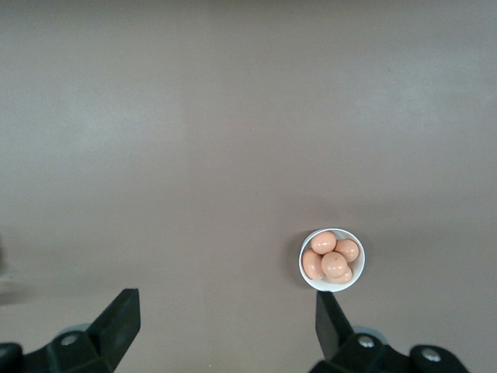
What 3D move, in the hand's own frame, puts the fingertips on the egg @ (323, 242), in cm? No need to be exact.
right by 14 cm, down by 8 cm and forward by 36 cm
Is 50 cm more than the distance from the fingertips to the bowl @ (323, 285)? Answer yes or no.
yes
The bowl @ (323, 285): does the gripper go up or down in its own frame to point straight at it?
down
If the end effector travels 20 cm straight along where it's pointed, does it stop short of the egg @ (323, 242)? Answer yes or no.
yes
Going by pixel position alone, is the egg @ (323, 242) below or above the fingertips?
above
